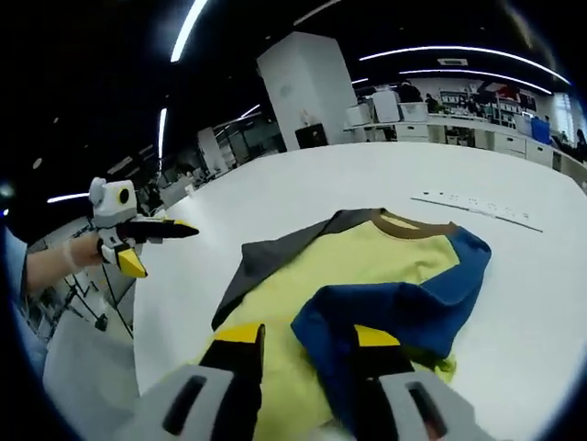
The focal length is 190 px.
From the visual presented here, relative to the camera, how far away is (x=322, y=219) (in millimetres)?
361

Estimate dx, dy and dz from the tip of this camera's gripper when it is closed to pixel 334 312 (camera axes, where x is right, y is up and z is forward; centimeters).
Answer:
(1.3, -0.5, 1.2)

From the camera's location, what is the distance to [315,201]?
43.9 centimetres

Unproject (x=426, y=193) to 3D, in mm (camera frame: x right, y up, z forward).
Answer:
(249, 82, 326)

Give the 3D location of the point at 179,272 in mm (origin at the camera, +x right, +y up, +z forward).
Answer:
(-276, -85, 365)

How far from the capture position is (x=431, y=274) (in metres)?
0.173

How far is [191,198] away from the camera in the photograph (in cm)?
113.2

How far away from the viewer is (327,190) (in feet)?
1.541

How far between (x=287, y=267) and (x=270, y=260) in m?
0.035

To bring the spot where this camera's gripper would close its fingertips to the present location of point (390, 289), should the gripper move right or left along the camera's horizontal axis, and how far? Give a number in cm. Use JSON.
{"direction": "right", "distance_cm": 4.4}

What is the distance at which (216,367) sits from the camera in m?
0.061

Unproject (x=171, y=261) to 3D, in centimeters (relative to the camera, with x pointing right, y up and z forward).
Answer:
(-34.7, -7.1, 42.6)

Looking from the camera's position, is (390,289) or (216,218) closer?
(390,289)

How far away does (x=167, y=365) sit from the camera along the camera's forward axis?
17.0 centimetres

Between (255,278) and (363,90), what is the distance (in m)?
5.858

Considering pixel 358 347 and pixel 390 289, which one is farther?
pixel 390 289

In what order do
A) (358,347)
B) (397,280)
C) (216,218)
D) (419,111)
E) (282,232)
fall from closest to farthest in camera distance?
(358,347) < (397,280) < (282,232) < (216,218) < (419,111)

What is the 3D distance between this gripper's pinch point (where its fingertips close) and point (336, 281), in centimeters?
8.5

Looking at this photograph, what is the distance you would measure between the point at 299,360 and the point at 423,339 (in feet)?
0.324

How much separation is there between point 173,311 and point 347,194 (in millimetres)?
423

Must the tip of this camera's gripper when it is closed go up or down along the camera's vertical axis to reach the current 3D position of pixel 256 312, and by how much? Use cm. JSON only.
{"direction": "down", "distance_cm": 3.0}

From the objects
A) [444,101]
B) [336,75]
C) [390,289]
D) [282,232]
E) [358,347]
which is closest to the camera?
[358,347]

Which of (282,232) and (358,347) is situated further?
(282,232)

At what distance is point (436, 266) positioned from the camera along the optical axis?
0.178 meters

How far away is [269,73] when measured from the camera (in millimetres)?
2326

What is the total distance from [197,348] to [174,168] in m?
5.985

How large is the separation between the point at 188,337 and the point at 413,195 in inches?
17.91
